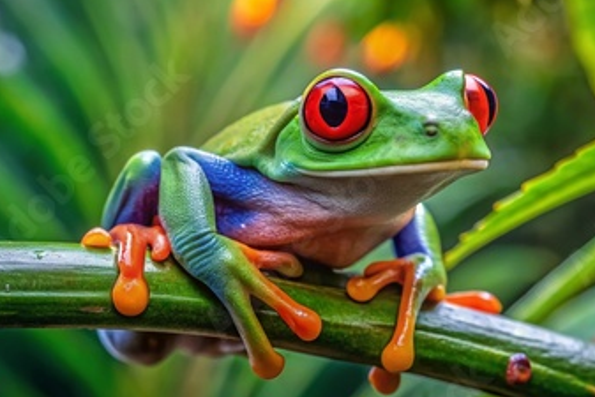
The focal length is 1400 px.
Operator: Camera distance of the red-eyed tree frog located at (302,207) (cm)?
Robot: Approximately 16.8 centimetres.
